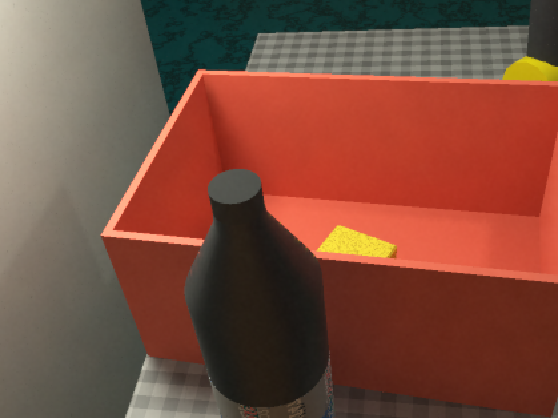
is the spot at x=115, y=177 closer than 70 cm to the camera no
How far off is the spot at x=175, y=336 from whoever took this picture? 65.6 cm, roughly.
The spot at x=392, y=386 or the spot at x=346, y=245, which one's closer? The spot at x=392, y=386 is closer.
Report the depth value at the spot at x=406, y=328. Roughly 56.5 cm from the viewpoint.
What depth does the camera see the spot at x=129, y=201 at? That's 61.1 cm.
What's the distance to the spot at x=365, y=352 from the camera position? Somewhere near 60.0 cm.
